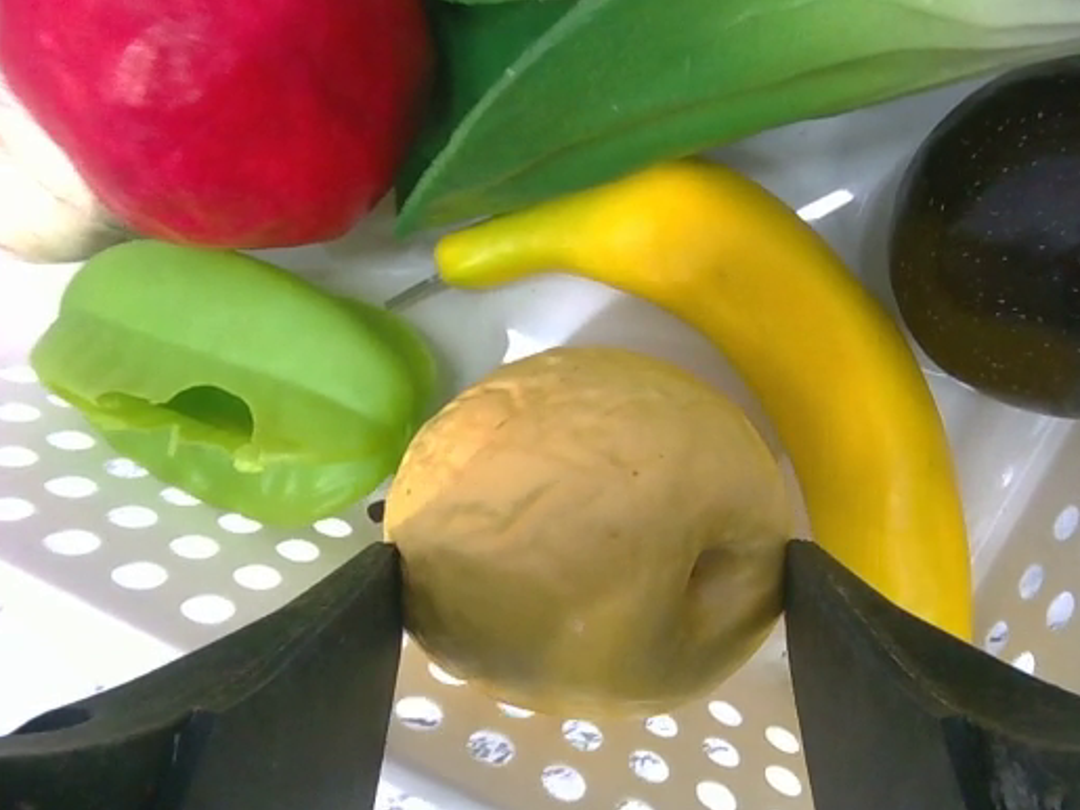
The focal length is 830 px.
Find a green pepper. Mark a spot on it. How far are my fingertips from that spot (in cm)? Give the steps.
Where the fingertips would meet: at (598, 562), depth ≈ 14.9 cm
Green pepper: at (229, 376), depth ≈ 16.3 cm
Forward = object depth - fingertip depth = 16.3 - 14.9 = 1.4 cm
Right of the fingertips ≈ -7.4 cm
Down from the fingertips ≈ -3.5 cm
Distance = √(forward² + right² + down²) = √(1.4² + (-7.4)² + (-3.5)²) = 8.3 cm
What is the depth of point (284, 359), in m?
0.163
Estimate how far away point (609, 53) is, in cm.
12.4
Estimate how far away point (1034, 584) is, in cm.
18.1
